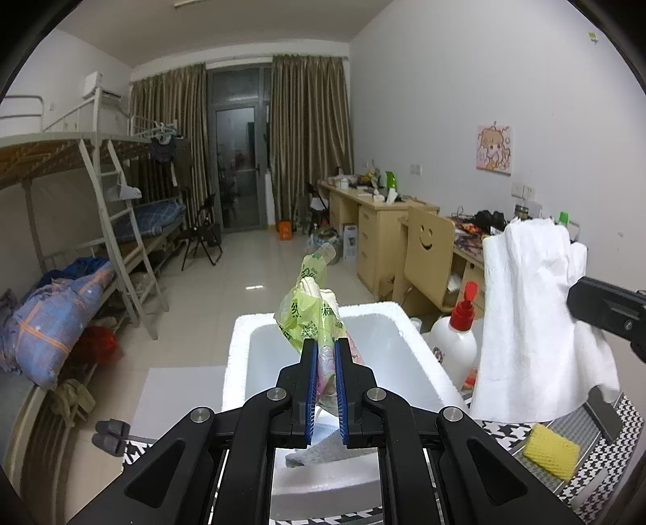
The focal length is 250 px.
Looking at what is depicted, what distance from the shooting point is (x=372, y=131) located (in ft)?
8.591

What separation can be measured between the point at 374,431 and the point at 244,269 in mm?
2559

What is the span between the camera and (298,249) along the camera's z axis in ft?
9.719

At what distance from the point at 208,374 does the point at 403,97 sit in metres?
2.620

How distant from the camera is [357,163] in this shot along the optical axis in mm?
3242

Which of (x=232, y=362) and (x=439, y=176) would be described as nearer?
(x=232, y=362)

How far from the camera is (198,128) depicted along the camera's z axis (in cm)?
264.8

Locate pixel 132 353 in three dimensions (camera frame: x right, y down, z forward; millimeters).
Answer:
(-1346, 504, 1303)

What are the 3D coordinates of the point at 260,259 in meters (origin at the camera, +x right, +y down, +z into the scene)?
(-0.723, -0.246, 2.713)

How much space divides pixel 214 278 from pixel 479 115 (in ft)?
8.621

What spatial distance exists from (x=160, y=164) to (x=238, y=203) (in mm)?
1398

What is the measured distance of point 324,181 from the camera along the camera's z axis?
312.7 centimetres

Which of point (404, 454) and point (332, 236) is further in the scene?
point (332, 236)

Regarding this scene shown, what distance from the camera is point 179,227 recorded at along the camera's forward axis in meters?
2.981

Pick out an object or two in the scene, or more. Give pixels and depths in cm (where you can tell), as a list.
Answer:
- red cap [463,314]: 23.8 cm
- open white foam box [420,355]: 19.6 cm
- green plastic bag [311,319]: 12.6 cm
- yellow sponge [551,450]

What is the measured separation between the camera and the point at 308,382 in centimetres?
8.8

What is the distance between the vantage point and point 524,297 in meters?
0.087

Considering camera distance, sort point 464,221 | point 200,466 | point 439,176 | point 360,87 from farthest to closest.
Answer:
point 360,87, point 439,176, point 464,221, point 200,466
